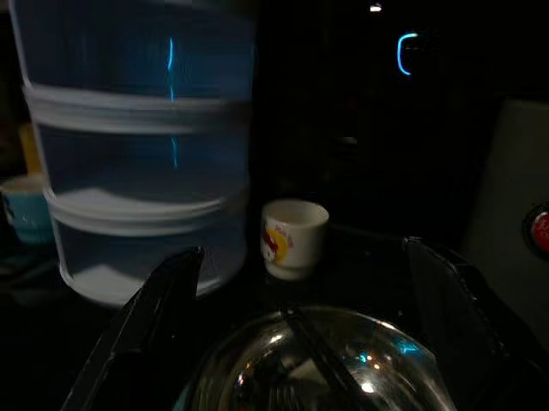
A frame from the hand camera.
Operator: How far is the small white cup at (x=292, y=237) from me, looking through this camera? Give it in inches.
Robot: Around 16.8 inches.
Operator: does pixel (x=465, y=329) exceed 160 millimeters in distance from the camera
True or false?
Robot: False.
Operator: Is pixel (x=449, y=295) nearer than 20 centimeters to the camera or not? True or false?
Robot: True.
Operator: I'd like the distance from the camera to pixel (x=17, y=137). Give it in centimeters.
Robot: It's about 53.8 centimeters away.
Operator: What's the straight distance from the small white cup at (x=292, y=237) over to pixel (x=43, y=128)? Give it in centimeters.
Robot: Approximately 29.4 centimeters.
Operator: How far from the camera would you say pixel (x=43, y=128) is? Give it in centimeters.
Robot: Roughly 35.2 centimeters from the viewpoint.
